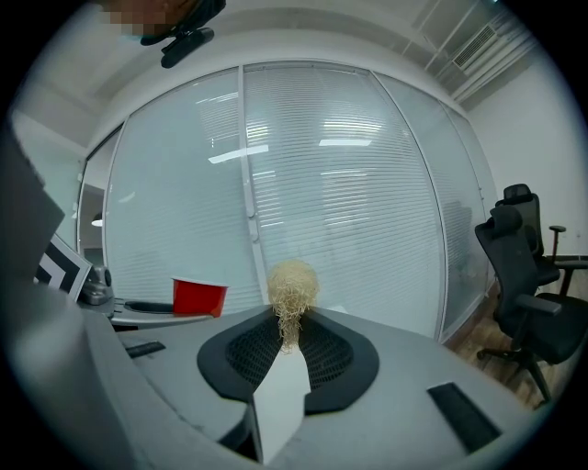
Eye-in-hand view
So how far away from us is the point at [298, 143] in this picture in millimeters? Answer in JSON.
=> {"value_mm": 565}
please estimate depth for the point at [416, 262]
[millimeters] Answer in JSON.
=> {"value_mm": 584}
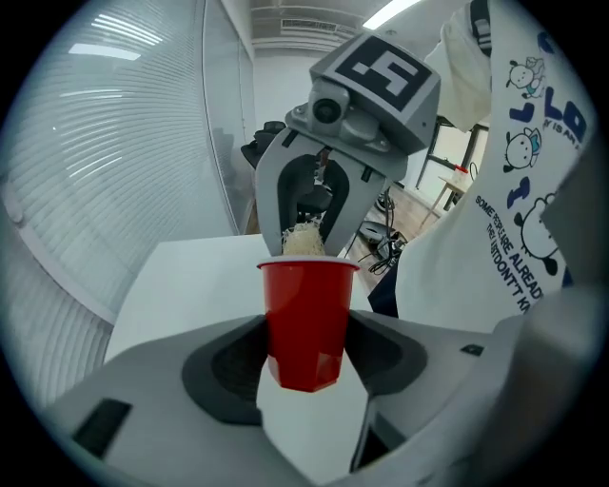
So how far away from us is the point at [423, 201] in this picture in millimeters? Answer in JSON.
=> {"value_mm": 2567}
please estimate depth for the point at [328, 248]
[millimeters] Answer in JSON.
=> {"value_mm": 100}
